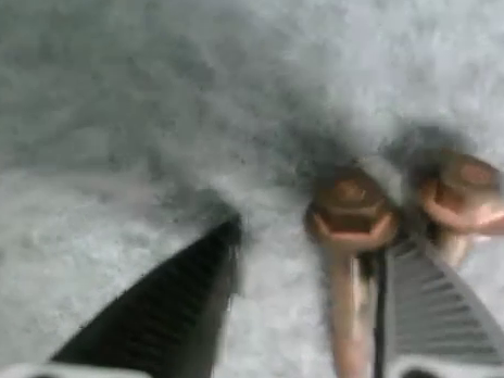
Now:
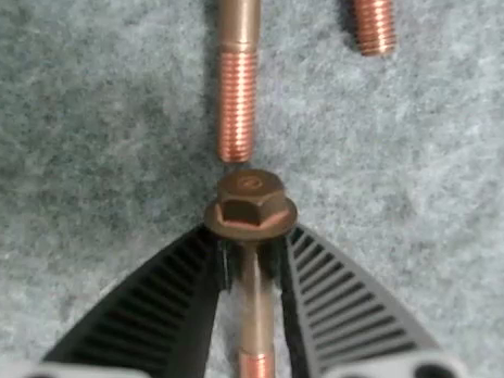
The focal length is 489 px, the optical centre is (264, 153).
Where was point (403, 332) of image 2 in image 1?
on the gripper
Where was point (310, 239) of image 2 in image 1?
on the gripper
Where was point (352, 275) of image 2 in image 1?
on the gripper
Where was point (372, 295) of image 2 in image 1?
on the gripper
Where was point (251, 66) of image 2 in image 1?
hidden
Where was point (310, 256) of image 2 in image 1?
on the gripper
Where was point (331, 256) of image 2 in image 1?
on the gripper
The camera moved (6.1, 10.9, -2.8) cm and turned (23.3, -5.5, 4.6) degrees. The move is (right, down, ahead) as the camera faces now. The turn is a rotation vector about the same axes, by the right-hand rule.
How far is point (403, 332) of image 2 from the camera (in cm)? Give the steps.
Match in image 1: it moves with the camera, so can't triangulate
Depth by eye ~ 8.3 cm
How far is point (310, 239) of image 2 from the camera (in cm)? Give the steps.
Match in image 1: it moves with the camera, so can't triangulate
Depth by eye ~ 11.3 cm
